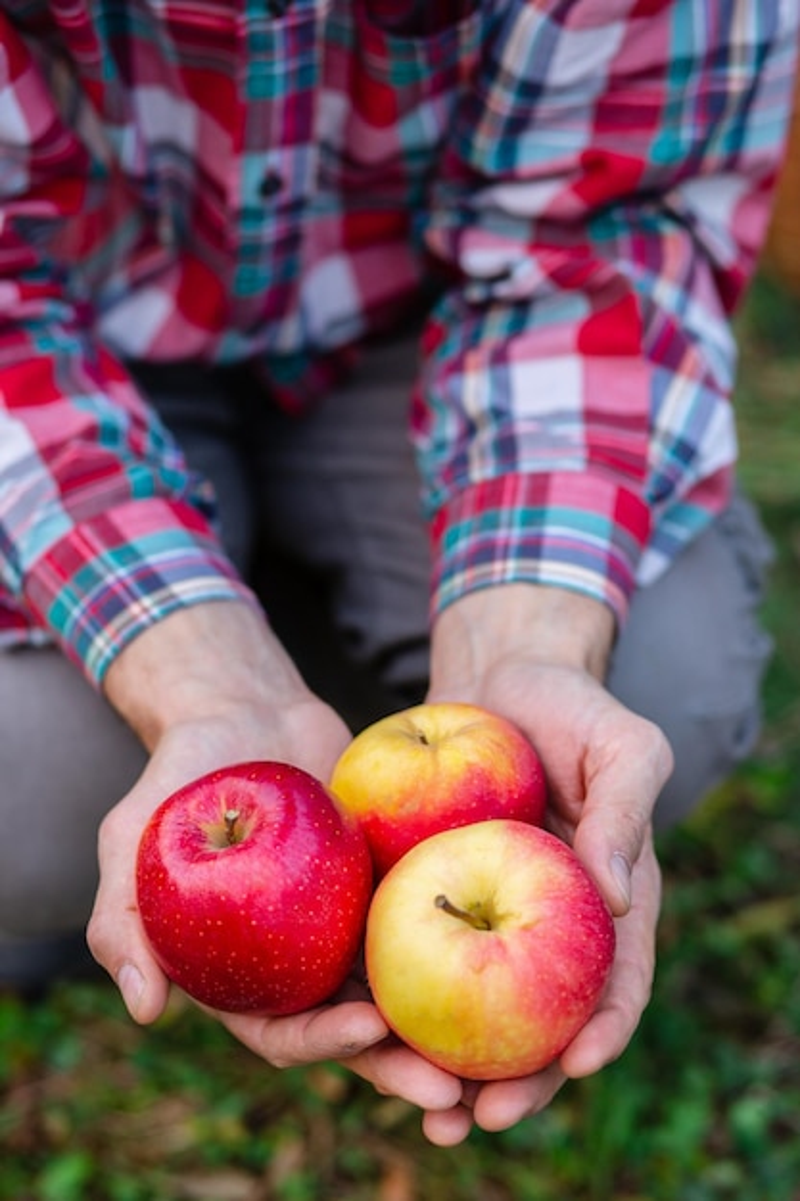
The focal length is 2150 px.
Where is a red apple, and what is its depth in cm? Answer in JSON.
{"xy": [488, 948], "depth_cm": 62.3}
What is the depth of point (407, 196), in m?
0.88
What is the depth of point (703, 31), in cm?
79.8
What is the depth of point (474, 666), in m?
0.76
